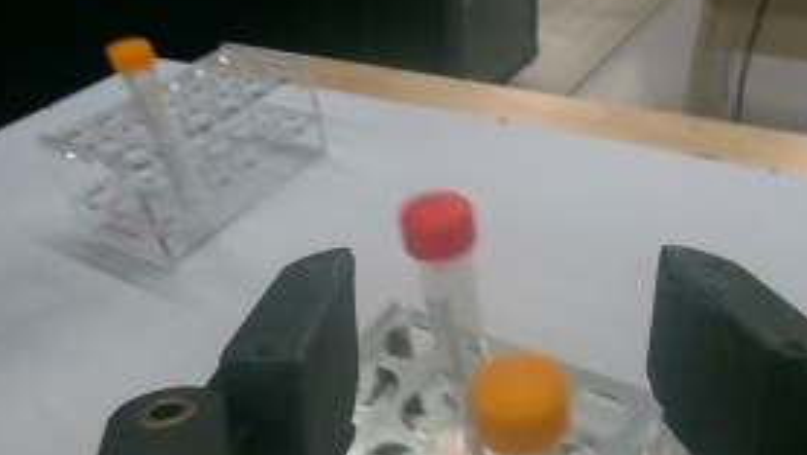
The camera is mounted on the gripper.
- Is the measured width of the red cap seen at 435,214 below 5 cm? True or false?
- true
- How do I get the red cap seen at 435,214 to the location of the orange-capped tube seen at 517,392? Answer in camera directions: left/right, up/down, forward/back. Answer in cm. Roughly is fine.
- 2 cm right / 4 cm down / 4 cm back
